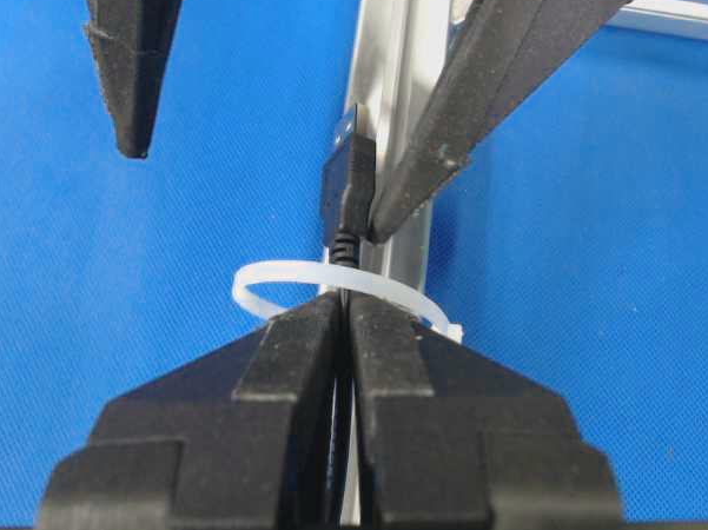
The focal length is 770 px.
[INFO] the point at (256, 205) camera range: 24.5 cm
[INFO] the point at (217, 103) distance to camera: 26.0 cm
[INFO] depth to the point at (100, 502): 6.6 cm
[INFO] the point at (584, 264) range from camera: 24.5 cm
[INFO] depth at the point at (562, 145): 26.1 cm
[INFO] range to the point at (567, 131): 26.3 cm
